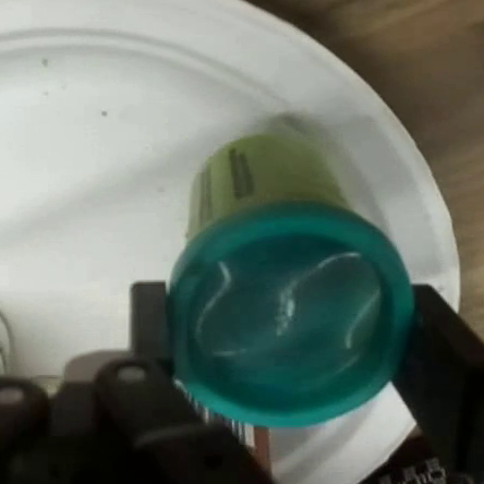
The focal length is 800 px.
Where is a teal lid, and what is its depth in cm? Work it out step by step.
Location: (292, 306)
Opposite edges: (291, 203), (291, 426)
Apparent span = 426 - 203 = 223 px
Actual span: about 4.7 cm
Depth = focal length * actual span / apparent span = 800 * 4.7 / 223 = 16.9 cm
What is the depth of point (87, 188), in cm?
24.1
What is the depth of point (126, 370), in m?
0.125
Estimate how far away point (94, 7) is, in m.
0.195
